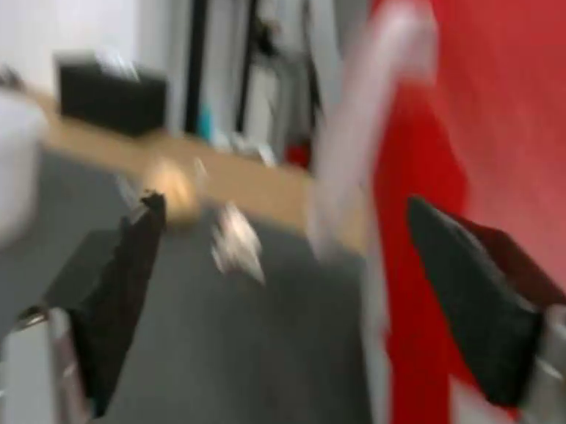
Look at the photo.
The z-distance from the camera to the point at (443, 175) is 16.3 cm.
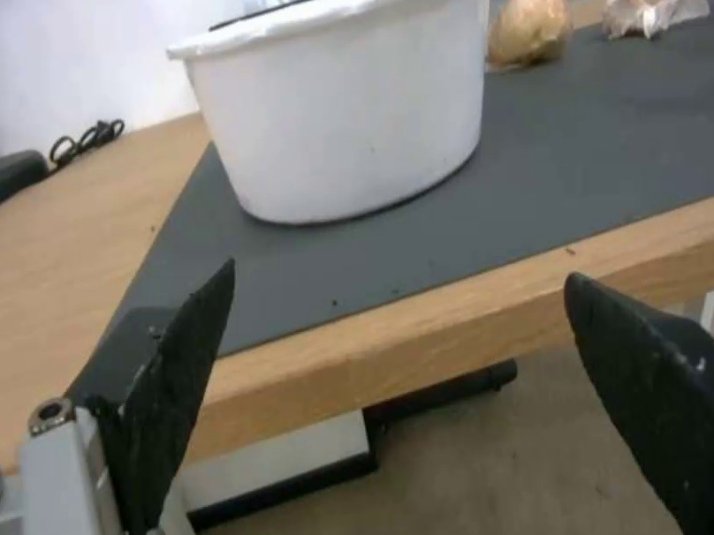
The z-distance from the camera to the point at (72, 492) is 6.4 cm.
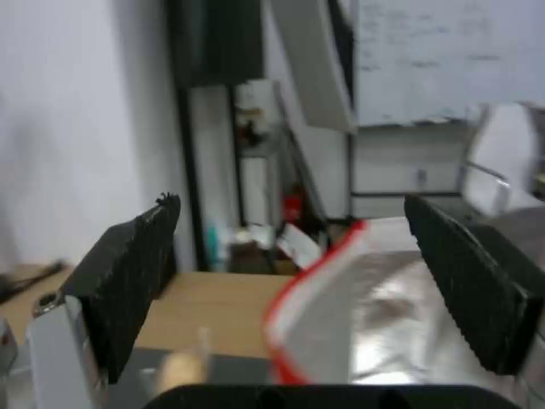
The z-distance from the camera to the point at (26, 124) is 81.7 cm.
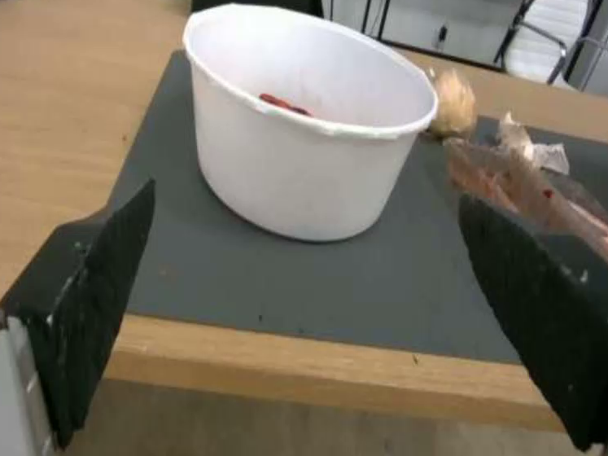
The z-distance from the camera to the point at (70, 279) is 7.8 cm.
